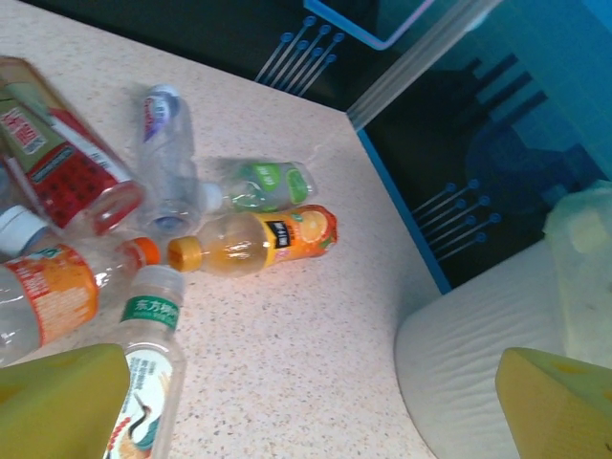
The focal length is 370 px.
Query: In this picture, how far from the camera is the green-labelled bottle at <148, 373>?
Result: 0.232 meters.
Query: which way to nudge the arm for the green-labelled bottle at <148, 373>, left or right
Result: Left.
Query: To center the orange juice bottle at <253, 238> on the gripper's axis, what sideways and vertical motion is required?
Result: 0.056 meters to the left, 0.097 meters down.
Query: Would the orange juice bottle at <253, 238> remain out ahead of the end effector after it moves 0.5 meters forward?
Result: No.
